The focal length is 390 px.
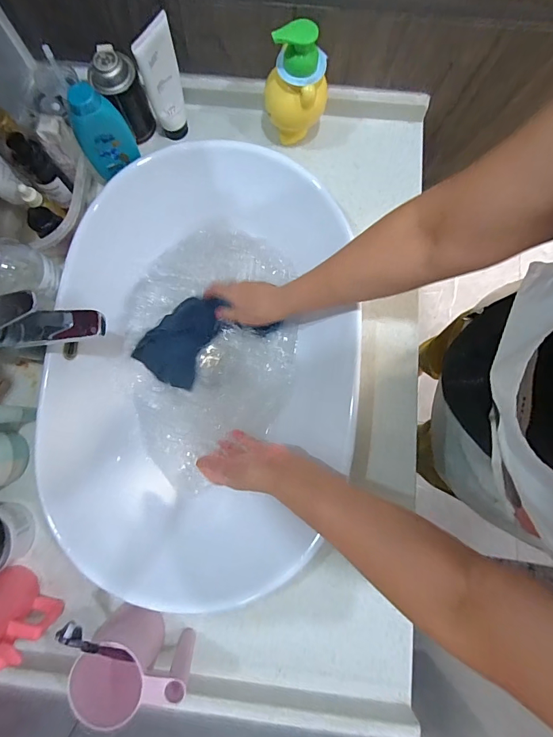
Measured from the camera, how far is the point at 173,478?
562 millimetres

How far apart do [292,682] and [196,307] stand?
0.491 metres

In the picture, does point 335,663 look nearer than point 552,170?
No

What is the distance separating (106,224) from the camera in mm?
505

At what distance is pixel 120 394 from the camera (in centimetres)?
56.0

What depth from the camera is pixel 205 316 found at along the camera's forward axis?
1.894 feet

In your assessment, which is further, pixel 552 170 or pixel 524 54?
pixel 524 54

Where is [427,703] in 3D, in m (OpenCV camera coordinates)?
(0.174, 0.393, 0.518)

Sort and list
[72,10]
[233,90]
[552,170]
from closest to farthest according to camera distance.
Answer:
[552,170] < [72,10] < [233,90]

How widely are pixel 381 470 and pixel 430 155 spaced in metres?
0.510

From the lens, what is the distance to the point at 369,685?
51.1cm

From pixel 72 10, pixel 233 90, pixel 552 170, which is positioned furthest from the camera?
pixel 233 90

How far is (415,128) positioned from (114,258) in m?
0.496

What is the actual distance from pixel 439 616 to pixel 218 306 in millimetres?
434

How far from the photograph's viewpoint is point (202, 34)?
18.26 inches

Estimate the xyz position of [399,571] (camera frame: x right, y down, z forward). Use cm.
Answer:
(10.0, 16.6, 35.4)

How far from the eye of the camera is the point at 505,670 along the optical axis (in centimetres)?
28.6

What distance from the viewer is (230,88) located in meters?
0.539

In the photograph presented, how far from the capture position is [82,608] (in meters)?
0.506

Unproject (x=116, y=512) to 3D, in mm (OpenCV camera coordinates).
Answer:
(-207, 177, 494)

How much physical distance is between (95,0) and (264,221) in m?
0.339

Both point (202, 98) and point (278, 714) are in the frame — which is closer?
point (278, 714)

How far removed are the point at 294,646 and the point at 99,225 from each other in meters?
0.597
